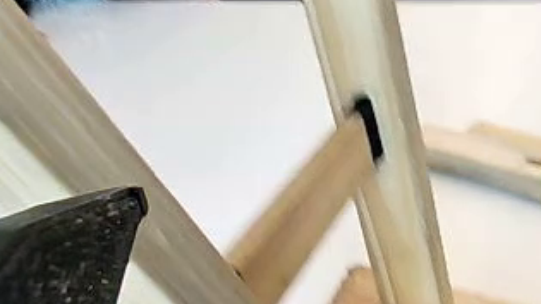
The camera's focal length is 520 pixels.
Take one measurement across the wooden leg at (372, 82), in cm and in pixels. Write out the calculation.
Actual size ≈ 3.3 cm
Endpoints: (330, 93), (408, 73)
Apparent size = √((408 - 330)² + (93 - 73)²) = 81 px
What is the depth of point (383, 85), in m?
0.204
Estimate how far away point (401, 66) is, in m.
0.203
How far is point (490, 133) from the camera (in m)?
0.430
